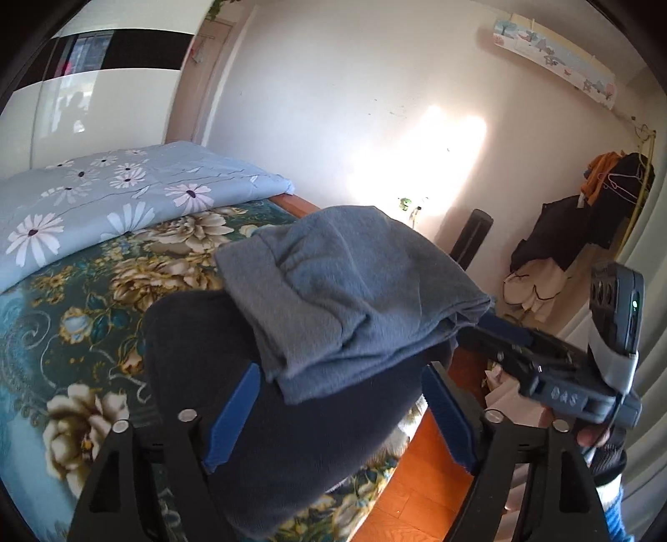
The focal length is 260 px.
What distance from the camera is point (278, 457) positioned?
0.13 m

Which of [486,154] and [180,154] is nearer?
[180,154]

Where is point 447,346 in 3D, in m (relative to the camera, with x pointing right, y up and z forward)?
(0.133, -0.068, 0.285)

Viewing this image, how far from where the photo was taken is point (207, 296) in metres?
0.22

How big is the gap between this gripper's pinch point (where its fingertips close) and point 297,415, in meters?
0.06

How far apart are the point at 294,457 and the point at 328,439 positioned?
0.092 ft

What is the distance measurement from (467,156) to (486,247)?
0.66 meters

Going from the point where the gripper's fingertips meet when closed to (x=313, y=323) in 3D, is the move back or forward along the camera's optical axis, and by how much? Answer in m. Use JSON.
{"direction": "forward", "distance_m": 0.027}

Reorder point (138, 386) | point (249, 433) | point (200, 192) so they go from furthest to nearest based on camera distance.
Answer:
point (200, 192)
point (138, 386)
point (249, 433)

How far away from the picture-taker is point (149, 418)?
0.22 m

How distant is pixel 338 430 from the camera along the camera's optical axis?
0.534 ft

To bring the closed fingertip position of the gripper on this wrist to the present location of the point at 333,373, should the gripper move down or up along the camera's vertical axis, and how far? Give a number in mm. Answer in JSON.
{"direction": "down", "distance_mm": 23}

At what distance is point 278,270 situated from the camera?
0.613 ft

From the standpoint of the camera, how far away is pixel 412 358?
243 mm

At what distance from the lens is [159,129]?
1.24m

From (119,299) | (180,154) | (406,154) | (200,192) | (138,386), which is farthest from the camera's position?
(406,154)

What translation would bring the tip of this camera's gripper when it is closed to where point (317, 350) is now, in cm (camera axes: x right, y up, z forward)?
(-1.2, -0.2, 2.5)

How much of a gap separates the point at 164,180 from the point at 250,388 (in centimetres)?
80.4

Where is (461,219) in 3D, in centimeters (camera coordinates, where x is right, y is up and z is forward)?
(86.8, 49.9, 159.1)

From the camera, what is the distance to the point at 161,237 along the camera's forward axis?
0.50 m

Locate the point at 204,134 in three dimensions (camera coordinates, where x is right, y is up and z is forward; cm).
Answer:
(-183.7, 217.3, 271.2)

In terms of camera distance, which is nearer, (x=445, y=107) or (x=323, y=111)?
(x=445, y=107)

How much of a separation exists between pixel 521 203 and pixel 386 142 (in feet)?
3.62

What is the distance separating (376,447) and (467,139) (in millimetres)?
1914

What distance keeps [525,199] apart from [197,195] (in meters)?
1.84

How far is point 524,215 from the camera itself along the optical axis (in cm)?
134.3

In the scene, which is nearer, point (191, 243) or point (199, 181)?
point (191, 243)
